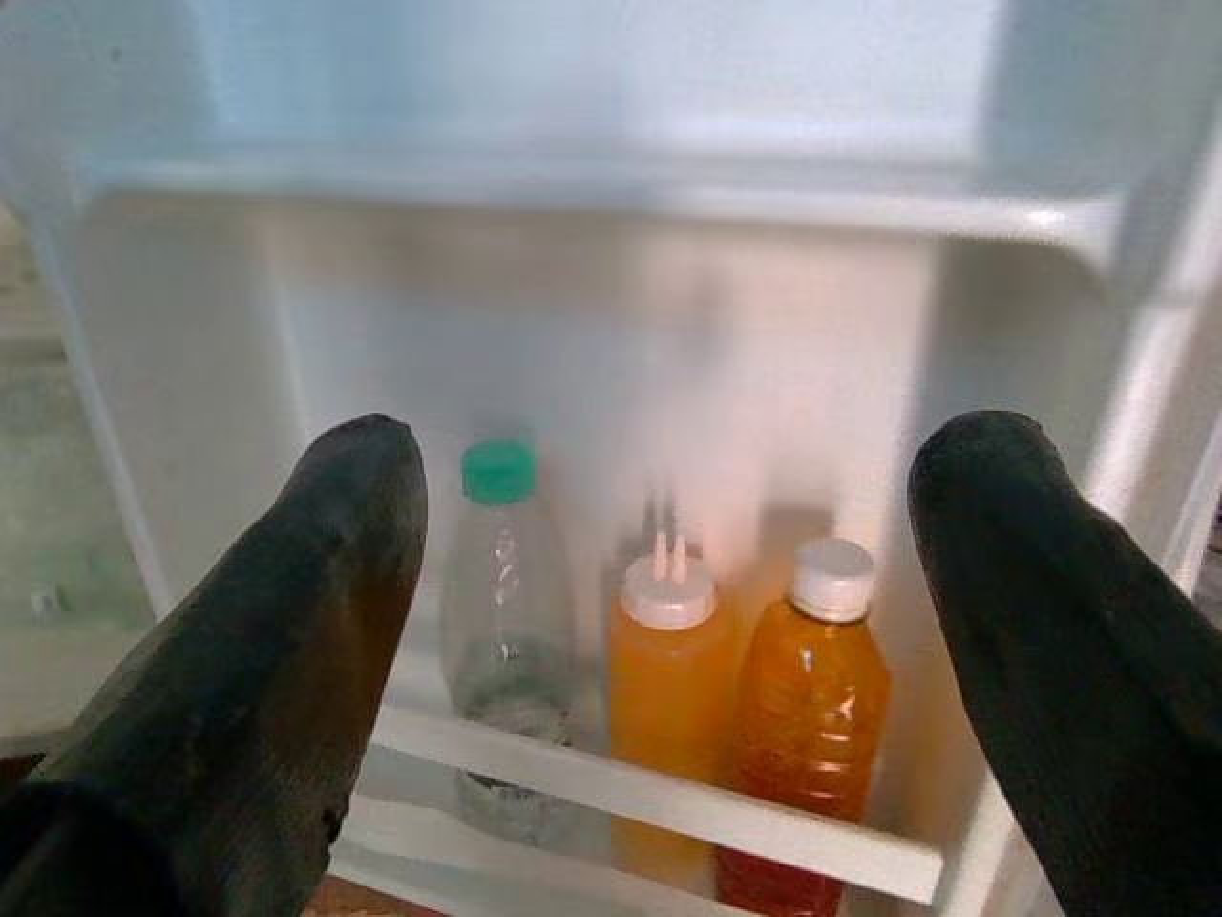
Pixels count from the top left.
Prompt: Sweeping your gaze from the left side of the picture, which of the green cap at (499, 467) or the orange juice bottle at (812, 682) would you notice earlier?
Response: The green cap

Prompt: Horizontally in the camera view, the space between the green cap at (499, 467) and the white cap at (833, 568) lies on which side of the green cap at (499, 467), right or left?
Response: Right

